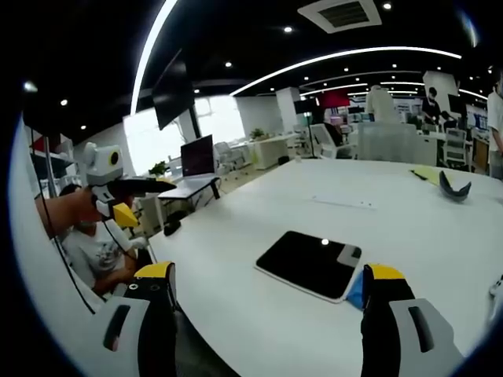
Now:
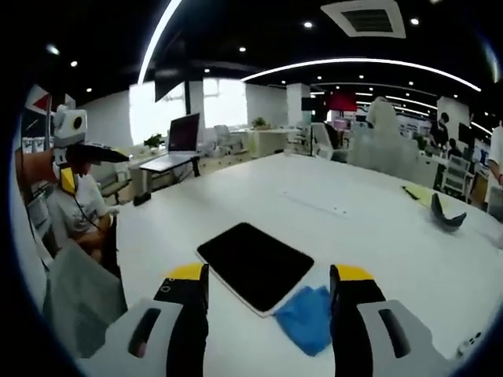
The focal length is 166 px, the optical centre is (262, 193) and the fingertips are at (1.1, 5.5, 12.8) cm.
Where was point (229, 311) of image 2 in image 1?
[306, 307]
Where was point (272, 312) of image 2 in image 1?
[344, 298]
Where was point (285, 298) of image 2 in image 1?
[350, 283]
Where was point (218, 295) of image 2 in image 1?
[290, 296]
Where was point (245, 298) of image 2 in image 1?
[317, 292]
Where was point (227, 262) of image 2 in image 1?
[288, 267]
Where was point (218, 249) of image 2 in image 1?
[275, 258]
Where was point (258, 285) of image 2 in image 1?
[323, 279]
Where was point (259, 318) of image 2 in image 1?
[334, 305]
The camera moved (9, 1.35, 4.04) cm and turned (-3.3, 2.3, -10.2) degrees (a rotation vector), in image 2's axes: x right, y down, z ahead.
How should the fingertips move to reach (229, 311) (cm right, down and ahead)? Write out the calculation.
Match in image 1: (306, 307)
Lens distortion: too large to triangulate
Depth by eye ≈ 22.1 cm
Right of the camera ≈ -5.6 cm
Down from the camera ≈ 19.8 cm
Offset = (right, down, depth) − fingertips = (-5.6, 19.8, 22.1) − (1.1, 5.5, 12.8) = (-6.7, 14.3, 9.3) cm
Would closing now pinch that exact spot? no
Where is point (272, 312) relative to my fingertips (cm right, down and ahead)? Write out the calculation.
Match in image 1: (344, 298)
Lens distortion: too large to triangulate
Depth by eye ≈ 21.4 cm
Right of the camera ≈ 1.6 cm
Down from the camera ≈ 19.2 cm
Offset = (right, down, depth) − fingertips = (1.6, 19.2, 21.4) − (1.1, 5.5, 12.8) = (0.5, 13.7, 8.6) cm
Would closing now pinch that exact spot? no
